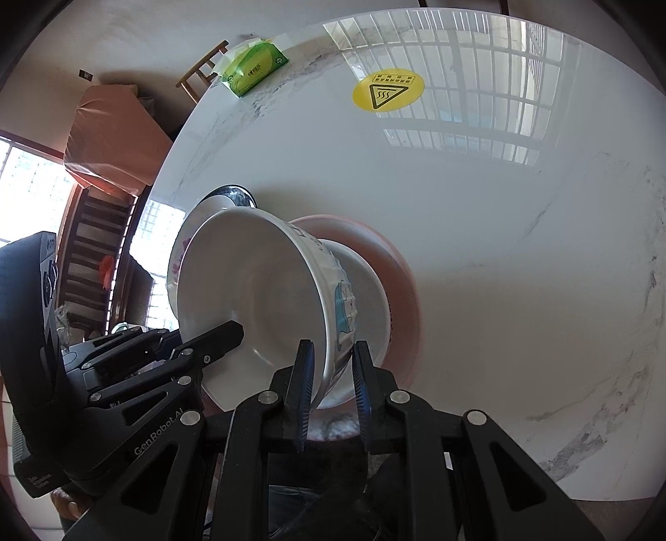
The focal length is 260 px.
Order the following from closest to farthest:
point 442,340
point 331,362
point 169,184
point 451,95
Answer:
1. point 331,362
2. point 442,340
3. point 451,95
4. point 169,184

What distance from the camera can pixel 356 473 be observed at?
292 mm

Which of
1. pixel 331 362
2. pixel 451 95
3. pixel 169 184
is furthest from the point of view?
pixel 169 184

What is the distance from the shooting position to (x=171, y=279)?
12.83 inches

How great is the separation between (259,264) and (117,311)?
8.443ft

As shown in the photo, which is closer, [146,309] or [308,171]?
[308,171]

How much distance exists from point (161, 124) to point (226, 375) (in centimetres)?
284.3

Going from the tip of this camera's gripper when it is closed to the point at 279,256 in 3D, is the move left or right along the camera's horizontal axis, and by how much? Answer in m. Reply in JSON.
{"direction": "left", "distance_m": 0.034}

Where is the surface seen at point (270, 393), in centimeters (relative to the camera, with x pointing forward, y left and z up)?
(7.9, 2.1, -3.7)

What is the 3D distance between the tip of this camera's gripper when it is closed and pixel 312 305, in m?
0.041

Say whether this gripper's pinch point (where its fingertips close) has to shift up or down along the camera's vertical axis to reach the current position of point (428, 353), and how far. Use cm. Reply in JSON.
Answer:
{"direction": "down", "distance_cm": 2.2}

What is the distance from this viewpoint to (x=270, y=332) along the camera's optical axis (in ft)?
0.570

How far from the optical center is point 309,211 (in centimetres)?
27.2

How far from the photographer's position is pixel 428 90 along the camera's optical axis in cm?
23.1

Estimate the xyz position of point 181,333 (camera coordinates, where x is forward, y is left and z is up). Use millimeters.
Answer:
(143, 97, -33)

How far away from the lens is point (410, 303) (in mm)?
134

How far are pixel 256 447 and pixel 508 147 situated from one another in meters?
0.294

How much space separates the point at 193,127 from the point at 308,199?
1.620 ft

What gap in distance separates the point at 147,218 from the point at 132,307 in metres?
2.010

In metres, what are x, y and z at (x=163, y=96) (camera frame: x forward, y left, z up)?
(1.352, 1.400, 1.553)

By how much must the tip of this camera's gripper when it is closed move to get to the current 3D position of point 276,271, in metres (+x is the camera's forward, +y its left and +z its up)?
(0.037, 0.038, 0.044)

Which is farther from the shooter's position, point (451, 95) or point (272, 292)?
point (451, 95)

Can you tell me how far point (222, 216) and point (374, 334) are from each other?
106 millimetres

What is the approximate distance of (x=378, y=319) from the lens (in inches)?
5.55

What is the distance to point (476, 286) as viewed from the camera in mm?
186

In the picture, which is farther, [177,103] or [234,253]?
[177,103]

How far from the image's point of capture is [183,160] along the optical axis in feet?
1.532
